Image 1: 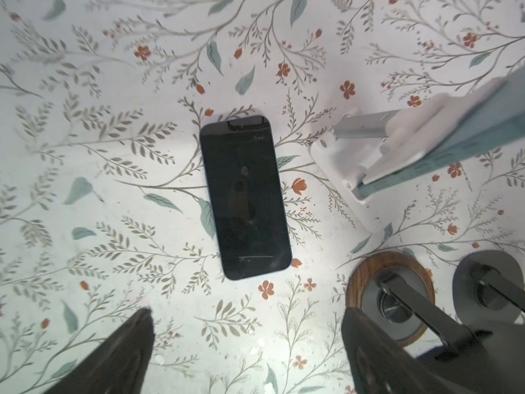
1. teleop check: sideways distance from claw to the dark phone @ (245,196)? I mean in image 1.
Something like 0.3 cm left.
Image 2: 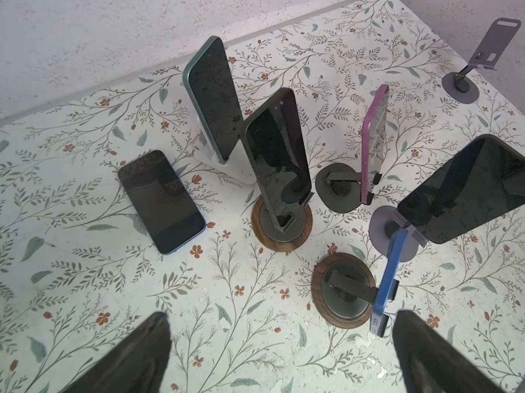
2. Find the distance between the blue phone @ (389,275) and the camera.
18.9 cm from the camera.
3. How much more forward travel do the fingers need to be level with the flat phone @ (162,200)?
Looks like 25.5 cm.
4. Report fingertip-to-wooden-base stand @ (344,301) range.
27.3 cm, roughly.
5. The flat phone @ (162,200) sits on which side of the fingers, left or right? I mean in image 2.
Left, that's it.
